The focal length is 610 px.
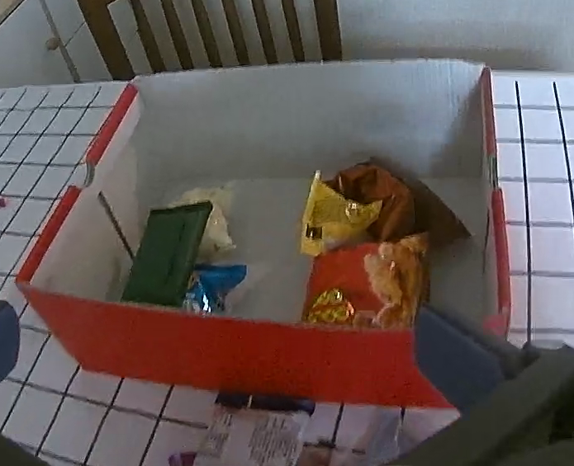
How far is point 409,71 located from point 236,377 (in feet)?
0.794

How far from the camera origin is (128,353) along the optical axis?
374 millimetres

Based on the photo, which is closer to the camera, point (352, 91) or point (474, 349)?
point (474, 349)

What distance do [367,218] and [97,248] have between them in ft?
0.627

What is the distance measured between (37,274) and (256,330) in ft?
0.489

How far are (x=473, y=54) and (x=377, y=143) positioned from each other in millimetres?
923

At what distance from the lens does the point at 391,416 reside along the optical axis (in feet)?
1.206

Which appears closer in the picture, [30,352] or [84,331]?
[84,331]

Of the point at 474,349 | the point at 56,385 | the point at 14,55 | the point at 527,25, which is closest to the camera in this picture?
the point at 474,349

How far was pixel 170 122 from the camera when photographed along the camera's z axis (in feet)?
1.633

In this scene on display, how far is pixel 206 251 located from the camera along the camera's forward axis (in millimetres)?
441

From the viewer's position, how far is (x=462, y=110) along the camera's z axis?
1.444 feet

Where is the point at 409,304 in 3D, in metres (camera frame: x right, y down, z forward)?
(0.072, 0.043, 0.358)

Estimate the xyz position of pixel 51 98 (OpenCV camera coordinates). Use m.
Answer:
(-0.282, -0.159, 0.689)

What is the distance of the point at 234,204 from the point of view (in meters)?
0.512

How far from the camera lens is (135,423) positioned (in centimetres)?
39.2

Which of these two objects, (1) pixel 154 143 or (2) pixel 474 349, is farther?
(1) pixel 154 143

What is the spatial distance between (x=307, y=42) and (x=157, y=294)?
2.875 feet

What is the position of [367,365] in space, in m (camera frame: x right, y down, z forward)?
(0.044, 0.071, 0.323)

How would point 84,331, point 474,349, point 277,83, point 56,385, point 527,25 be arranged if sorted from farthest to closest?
point 527,25 → point 277,83 → point 56,385 → point 84,331 → point 474,349

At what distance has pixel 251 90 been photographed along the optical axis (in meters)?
0.465

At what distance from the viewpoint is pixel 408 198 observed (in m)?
0.406

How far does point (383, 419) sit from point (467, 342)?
28.0cm
